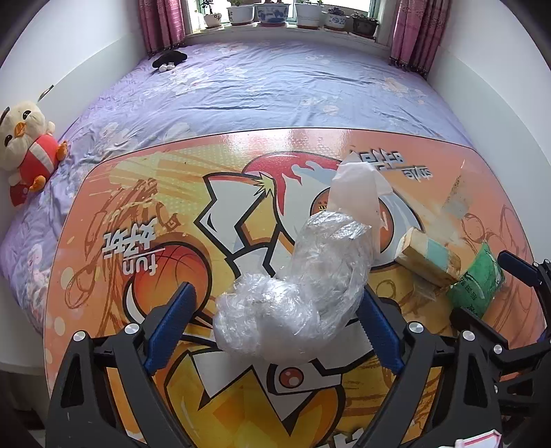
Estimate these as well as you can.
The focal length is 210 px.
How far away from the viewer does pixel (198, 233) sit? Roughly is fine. Around 5 inches
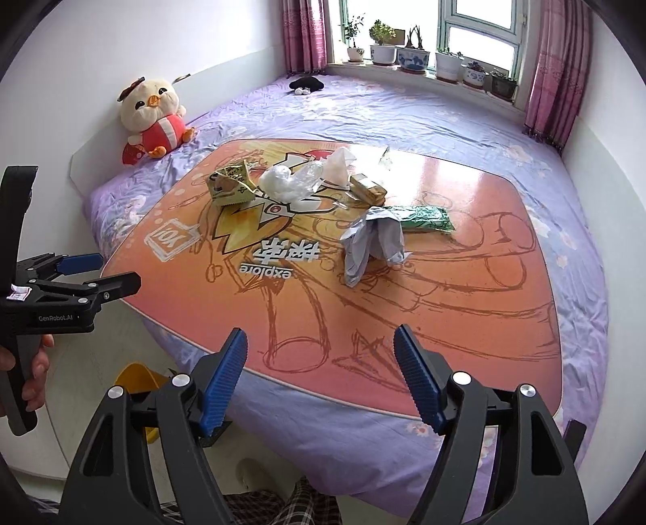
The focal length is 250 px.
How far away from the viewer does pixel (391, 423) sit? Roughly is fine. Around 13 inches
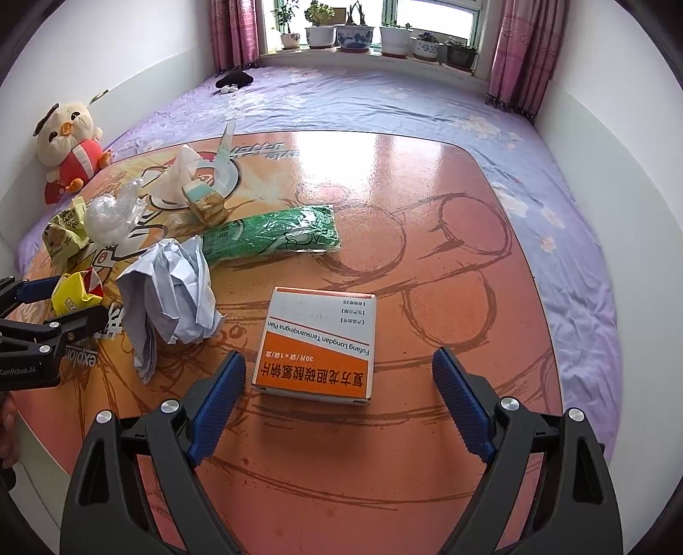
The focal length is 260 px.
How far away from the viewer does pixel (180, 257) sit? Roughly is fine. Around 4 inches
